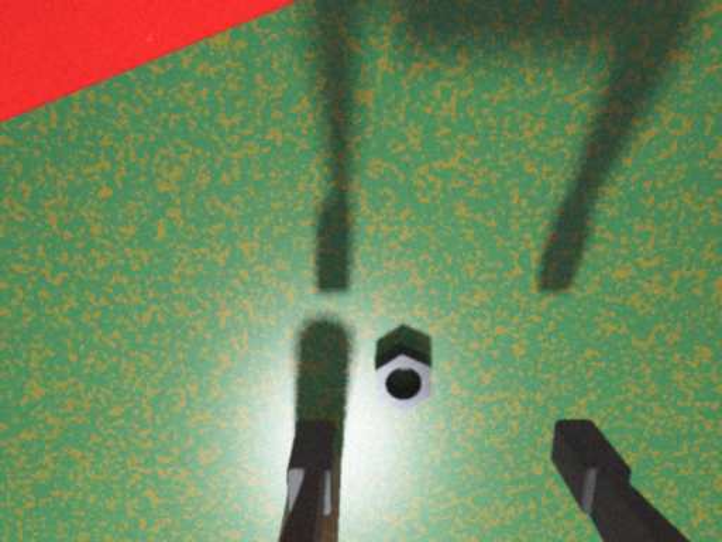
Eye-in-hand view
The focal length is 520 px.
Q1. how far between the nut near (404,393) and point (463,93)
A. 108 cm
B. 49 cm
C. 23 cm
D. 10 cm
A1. D

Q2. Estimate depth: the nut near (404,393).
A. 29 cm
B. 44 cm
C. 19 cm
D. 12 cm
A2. C

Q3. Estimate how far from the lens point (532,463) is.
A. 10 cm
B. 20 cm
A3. B

